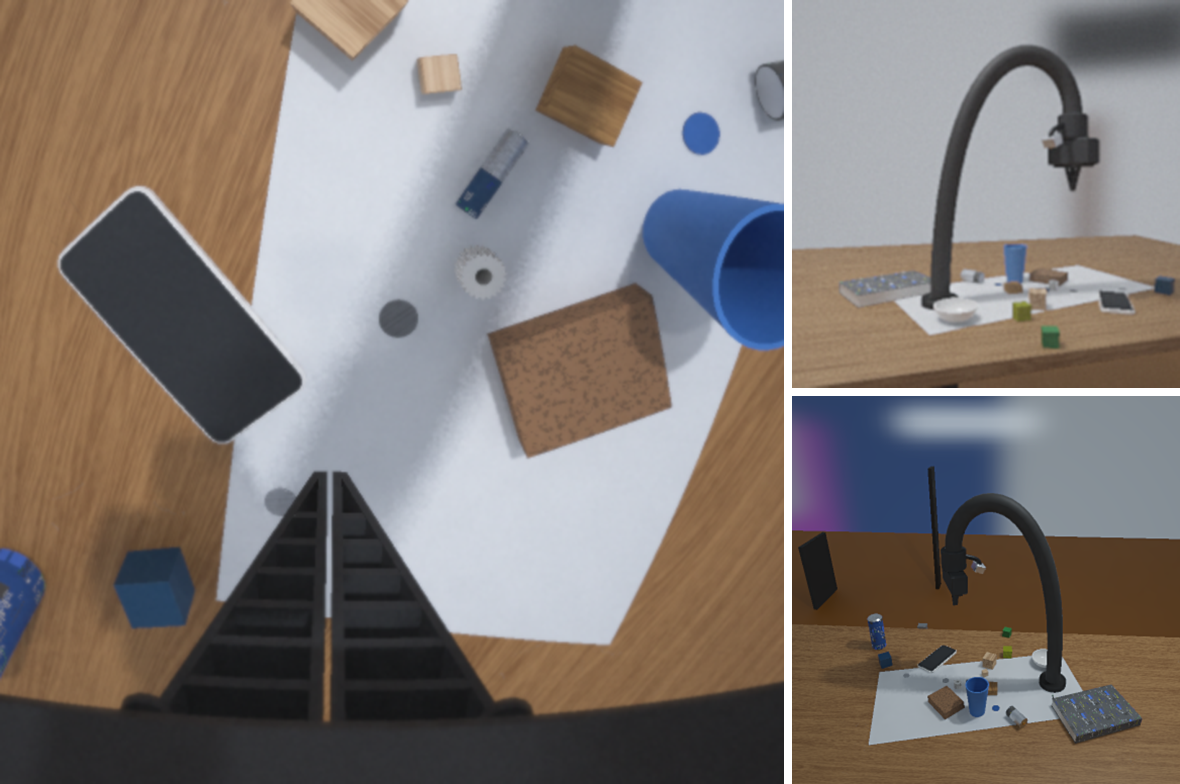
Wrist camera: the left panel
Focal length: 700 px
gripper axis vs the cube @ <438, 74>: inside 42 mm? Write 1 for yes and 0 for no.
0
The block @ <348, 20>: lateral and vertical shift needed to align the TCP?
Right by 7 mm and up by 107 mm
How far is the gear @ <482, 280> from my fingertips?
267 mm
